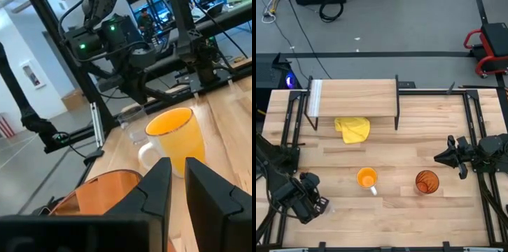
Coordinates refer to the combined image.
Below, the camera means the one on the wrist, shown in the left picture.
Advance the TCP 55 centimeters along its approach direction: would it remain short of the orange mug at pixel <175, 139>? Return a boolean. False
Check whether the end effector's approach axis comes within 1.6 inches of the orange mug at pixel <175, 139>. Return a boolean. False
